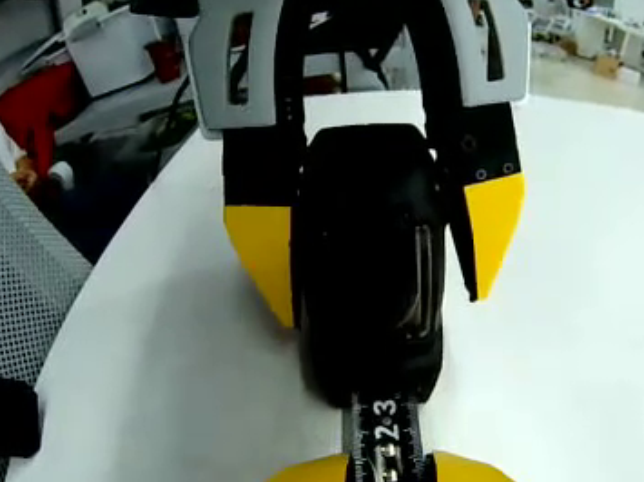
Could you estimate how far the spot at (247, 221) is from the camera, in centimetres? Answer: about 12.0 cm
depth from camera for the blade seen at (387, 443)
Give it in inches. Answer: about 4.5 in
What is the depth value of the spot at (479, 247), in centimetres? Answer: about 11.8 cm
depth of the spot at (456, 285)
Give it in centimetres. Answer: about 18.5 cm
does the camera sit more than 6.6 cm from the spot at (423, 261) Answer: yes
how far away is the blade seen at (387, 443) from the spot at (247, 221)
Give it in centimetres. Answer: about 8.5 cm
